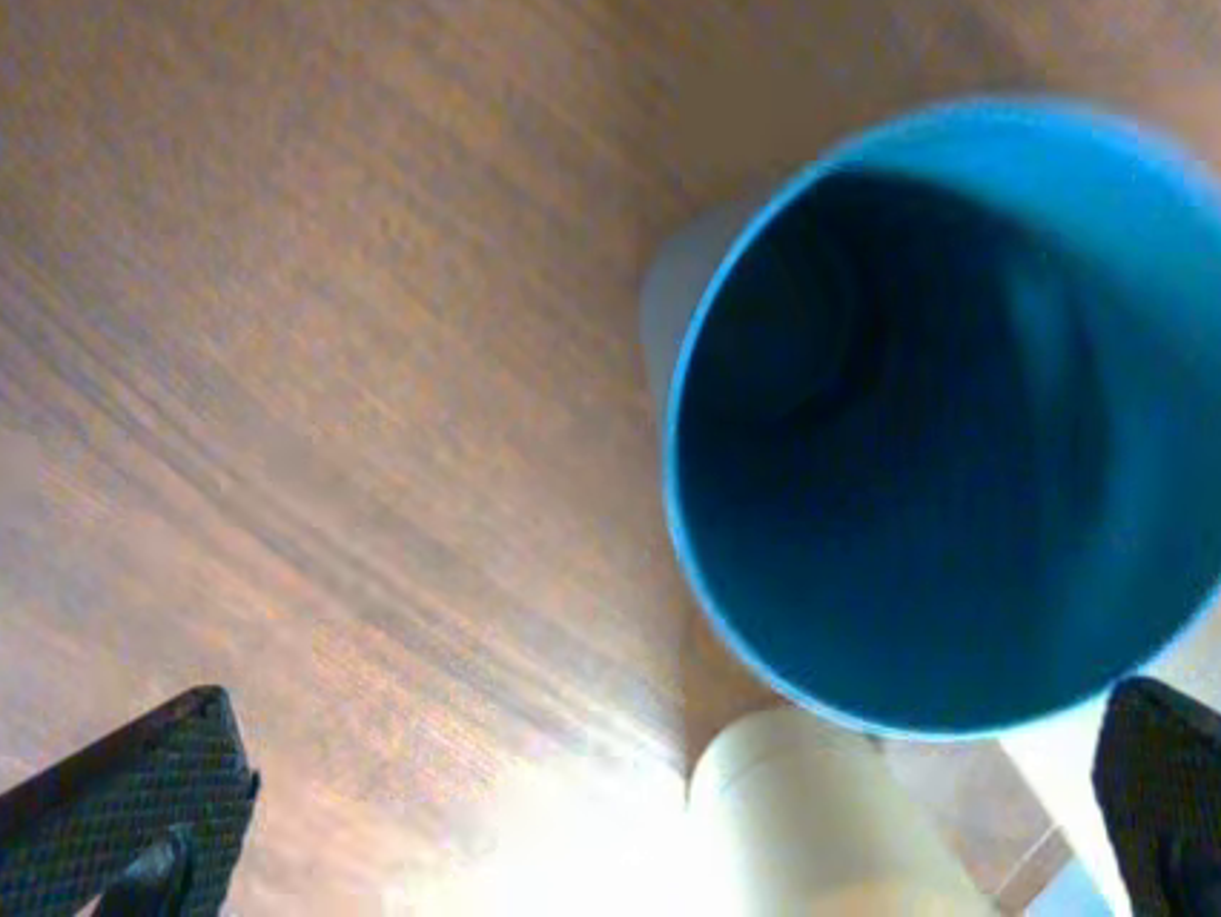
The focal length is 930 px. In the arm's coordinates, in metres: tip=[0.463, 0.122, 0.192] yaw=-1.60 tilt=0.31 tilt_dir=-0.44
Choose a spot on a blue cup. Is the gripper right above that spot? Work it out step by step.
Blue cup: at (970, 342)
Spot straight below the gripper: (599, 399)
Error right in the picture ≈ 0.085 m
Error up in the picture ≈ 0.027 m
Picture right, in the arm's axes = (cos(yaw), sin(yaw)) = (cos(-1.60), sin(-1.60)) = (-0.029, -1.000)
Picture up, in the arm's axes = (-sin(yaw), cos(yaw)) = (1.000, -0.029)
Move = error right × picture right + error up × picture up = 0.085 × (-0.029, -1.000) + 0.027 × (1.000, -0.029) = (0.025, -0.086) m
Goal = tip + move = (0.463, 0.122) + (0.025, -0.086) = (0.488, 0.036) m
Length of the move = √(0.025² + (-0.086)²) = 0.090 m
Lined up (within 0.02 m)? 0.090 ≥ 0.02, so no
